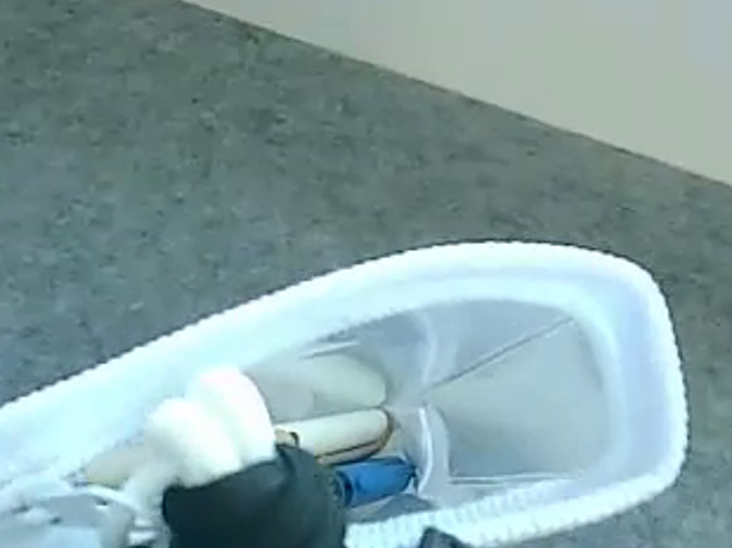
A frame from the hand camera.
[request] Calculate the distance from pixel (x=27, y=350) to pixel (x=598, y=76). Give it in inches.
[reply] Roughly 10.0 in.
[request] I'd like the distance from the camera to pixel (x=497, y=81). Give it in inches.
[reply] Roughly 18.5 in.
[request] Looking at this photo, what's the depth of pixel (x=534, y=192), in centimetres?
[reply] Roughly 43.4 cm.
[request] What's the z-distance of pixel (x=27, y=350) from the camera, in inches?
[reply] Roughly 13.7 in.
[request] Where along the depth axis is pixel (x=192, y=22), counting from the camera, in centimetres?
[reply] Roughly 49.3 cm.
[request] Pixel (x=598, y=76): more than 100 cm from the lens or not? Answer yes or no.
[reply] No.
